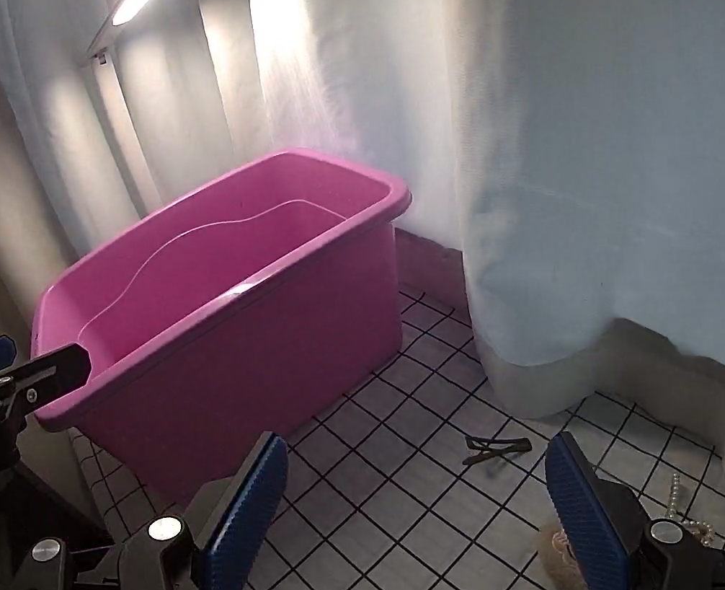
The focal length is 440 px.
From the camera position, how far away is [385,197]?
0.36 metres

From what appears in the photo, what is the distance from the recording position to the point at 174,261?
499 mm

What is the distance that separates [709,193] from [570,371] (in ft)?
0.65

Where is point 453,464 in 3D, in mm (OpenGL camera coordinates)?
(78, -148, -364)

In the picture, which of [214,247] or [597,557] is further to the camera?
[214,247]

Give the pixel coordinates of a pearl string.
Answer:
(675, 497)

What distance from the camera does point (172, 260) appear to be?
497mm

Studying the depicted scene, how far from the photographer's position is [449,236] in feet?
1.53

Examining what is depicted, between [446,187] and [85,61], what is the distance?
50.3 centimetres

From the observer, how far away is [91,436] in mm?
285

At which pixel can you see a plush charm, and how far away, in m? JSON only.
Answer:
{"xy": [558, 554], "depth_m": 0.246}

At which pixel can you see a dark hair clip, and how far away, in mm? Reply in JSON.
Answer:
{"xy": [494, 448], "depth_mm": 365}

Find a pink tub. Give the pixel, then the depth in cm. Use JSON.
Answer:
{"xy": [242, 364], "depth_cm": 34.1}

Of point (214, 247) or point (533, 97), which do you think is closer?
point (533, 97)

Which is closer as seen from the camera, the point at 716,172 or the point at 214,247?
the point at 716,172

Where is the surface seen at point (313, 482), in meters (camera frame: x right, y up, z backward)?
(-0.048, -0.169, -0.378)

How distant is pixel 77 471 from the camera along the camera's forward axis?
67.3cm

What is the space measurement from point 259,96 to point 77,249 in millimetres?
357

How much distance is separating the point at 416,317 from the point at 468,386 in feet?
0.40

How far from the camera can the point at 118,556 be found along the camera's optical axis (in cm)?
6.7

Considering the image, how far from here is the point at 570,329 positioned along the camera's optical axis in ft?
1.09
